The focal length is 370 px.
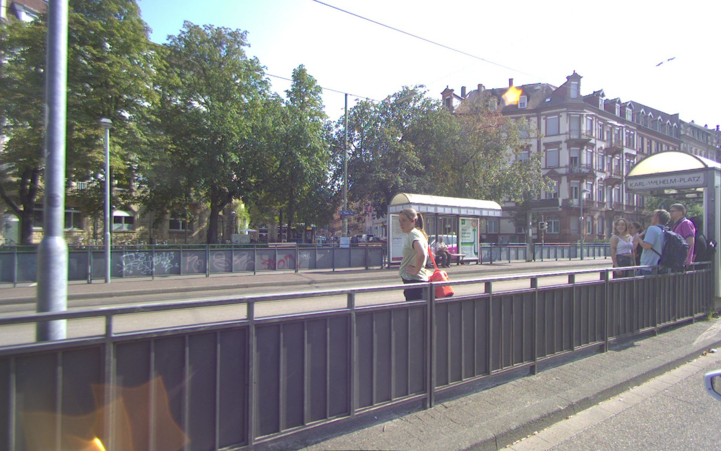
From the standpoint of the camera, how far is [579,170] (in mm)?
40966

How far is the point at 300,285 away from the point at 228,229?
105 feet

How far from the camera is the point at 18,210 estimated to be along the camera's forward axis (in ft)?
80.1

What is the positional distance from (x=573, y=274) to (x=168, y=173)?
20850 millimetres

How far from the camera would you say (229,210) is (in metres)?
39.8

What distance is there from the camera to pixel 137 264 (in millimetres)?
10139

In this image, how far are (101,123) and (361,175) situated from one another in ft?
63.5

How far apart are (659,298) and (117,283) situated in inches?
434

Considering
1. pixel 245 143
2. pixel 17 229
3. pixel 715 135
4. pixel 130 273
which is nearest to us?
pixel 130 273

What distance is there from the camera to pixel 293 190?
25.0 metres

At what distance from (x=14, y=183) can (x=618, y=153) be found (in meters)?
60.2

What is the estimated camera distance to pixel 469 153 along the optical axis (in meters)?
28.4

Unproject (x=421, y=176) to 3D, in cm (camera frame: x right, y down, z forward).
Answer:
(386, -327, 2457)

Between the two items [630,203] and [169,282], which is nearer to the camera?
[169,282]

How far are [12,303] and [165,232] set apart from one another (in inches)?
1211

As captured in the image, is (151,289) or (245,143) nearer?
(151,289)

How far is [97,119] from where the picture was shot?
9.07m

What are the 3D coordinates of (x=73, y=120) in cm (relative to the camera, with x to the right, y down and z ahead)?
(-1223, -438, 1560)

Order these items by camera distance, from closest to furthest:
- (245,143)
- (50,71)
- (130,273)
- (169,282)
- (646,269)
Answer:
(50,71) < (646,269) < (169,282) < (130,273) < (245,143)

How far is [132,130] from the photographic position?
18251mm

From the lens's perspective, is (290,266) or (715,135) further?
(715,135)

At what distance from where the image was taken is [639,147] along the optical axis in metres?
50.9

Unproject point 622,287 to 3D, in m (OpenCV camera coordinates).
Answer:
(3.41, 0.75, 4.86)
